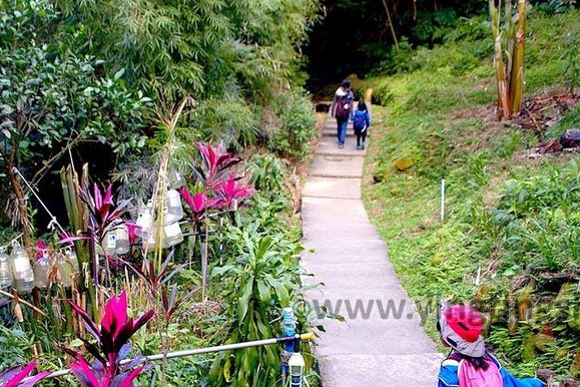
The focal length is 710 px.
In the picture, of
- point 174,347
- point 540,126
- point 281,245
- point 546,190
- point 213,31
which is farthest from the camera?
point 540,126

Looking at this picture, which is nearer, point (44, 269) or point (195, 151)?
point (44, 269)

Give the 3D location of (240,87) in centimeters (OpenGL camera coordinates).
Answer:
(-73, 153, -1034)

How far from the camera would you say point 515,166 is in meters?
9.13

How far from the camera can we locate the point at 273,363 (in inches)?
175

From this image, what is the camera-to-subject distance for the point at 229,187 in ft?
20.4

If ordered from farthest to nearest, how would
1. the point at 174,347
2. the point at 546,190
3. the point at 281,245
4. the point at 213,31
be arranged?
the point at 213,31, the point at 546,190, the point at 281,245, the point at 174,347

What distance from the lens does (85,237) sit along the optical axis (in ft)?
15.8

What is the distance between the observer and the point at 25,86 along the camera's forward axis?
21.3 ft

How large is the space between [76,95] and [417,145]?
6.16 m

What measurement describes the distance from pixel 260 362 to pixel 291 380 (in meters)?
1.05

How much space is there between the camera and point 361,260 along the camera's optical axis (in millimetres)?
7890

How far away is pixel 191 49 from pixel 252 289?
15.3 feet

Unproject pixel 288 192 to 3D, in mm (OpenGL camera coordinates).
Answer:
(-25, 2, -9446)

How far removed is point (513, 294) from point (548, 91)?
6.92m

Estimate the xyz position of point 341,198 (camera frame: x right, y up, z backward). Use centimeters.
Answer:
(74, -7, -1063)

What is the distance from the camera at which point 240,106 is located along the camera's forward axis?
942 centimetres

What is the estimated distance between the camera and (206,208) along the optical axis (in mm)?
5767

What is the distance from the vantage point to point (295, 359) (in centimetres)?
334

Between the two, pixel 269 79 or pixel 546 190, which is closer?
pixel 546 190

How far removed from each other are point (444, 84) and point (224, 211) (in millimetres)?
9273

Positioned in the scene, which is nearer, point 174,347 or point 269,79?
point 174,347

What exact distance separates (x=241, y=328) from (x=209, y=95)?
4982 mm
